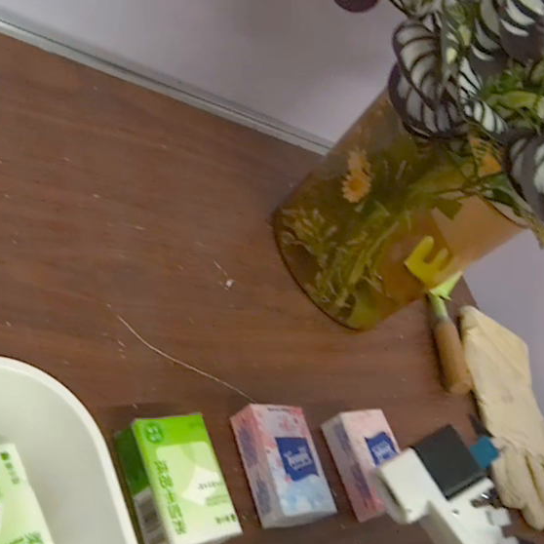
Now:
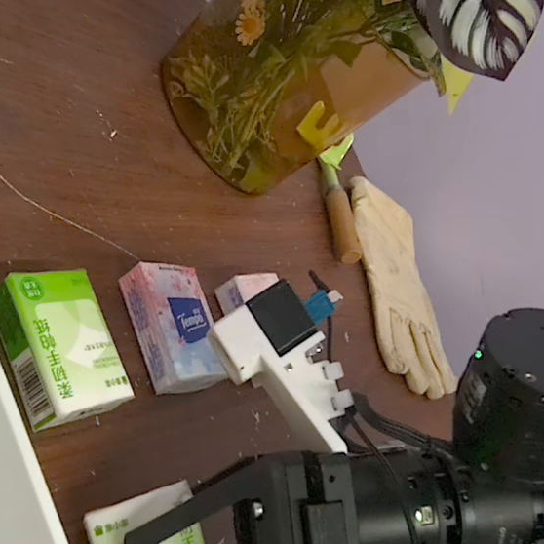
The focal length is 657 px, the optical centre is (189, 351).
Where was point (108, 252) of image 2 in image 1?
[221, 391]
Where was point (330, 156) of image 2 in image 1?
[439, 290]
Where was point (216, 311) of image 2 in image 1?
[325, 449]
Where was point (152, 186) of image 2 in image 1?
[263, 328]
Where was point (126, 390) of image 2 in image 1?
[234, 526]
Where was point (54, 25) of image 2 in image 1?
[179, 190]
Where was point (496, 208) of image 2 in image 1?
out of view
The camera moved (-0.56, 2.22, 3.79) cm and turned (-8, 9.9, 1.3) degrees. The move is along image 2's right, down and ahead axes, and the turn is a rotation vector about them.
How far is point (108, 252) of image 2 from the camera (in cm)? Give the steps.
In image 1: (221, 391)
Lens distortion: small, but non-square pixels can throw off triangulation
Depth by eye ≈ 42.0 cm
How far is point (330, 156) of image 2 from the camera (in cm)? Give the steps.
In image 1: (439, 290)
Lens distortion: small, but non-square pixels can throw off triangulation
Depth by eye ≈ 70.0 cm
